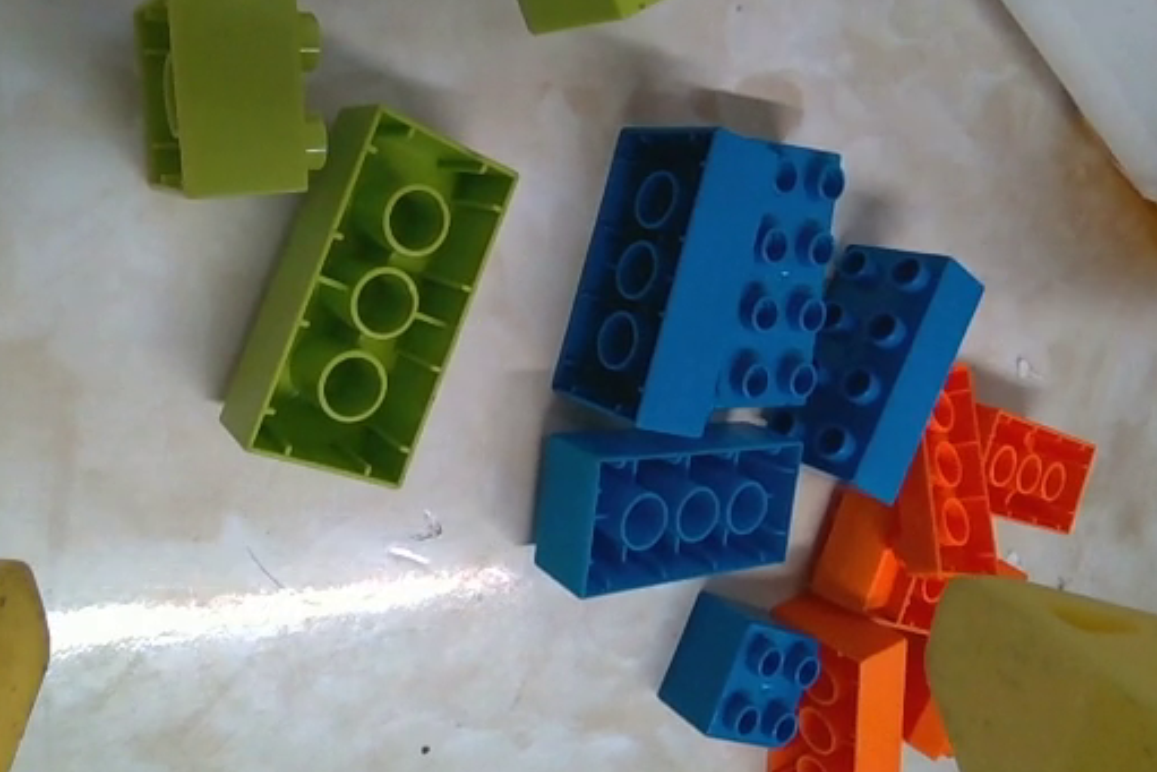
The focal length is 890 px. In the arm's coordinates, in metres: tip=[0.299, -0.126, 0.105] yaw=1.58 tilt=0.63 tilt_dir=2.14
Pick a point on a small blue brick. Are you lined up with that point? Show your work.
Small blue brick: at (739, 675)
Spot straight below the gripper: (272, 439)
Error right in the picture ≈ 0.120 m
Error up in the picture ≈ -0.082 m
Picture right, in the arm's axes = (cos(yaw), sin(yaw)) = (cos(1.58), sin(1.58)) = (-0.009, 1.000)
Picture up, in the arm's axes = (-sin(yaw), cos(yaw)) = (-1.000, -0.009)
Move = error right × picture right + error up × picture up = 0.120 × (-0.009, 1.000) + (-0.082) × (-1.000, -0.009) = (0.081, 0.121) m
Goal = tip + move = (0.299, -0.126) + (0.081, 0.121) = (0.380, -0.005) m
Length of the move = √(0.081² + 0.121²) = 0.146 m
Lined up (within 0.02 m)? 0.146 ≥ 0.02, so no
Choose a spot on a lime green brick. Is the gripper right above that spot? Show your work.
Lime green brick: at (227, 48)
Spot straight below the gripper: (272, 439)
Error right in the picture ≈ -0.009 m
Error up in the picture ≈ 0.064 m
Picture right, in the arm's axes = (cos(yaw), sin(yaw)) = (cos(1.58), sin(1.58)) = (-0.009, 1.000)
Picture up, in the arm's axes = (-sin(yaw), cos(yaw)) = (-1.000, -0.009)
Move = error right × picture right + error up × picture up = -0.009 × (-0.009, 1.000) + 0.064 × (-1.000, -0.009) = (-0.064, -0.010) m
Goal = tip + move = (0.299, -0.126) + (-0.064, -0.010) = (0.235, -0.136) m
Length of the move = √((-0.064)² + (-0.010)²) = 0.065 m
Lined up (within 0.02 m)? 0.065 ≥ 0.02, so no
